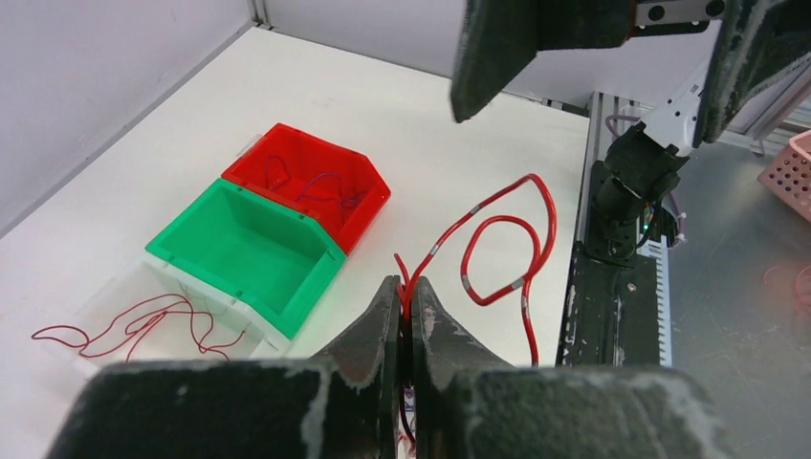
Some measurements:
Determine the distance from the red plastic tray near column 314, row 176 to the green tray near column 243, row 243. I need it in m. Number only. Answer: 0.139
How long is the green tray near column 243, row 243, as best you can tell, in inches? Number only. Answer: 7.2
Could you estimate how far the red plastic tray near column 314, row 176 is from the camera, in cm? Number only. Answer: 60.3
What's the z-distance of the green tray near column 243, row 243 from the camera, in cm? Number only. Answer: 54.2
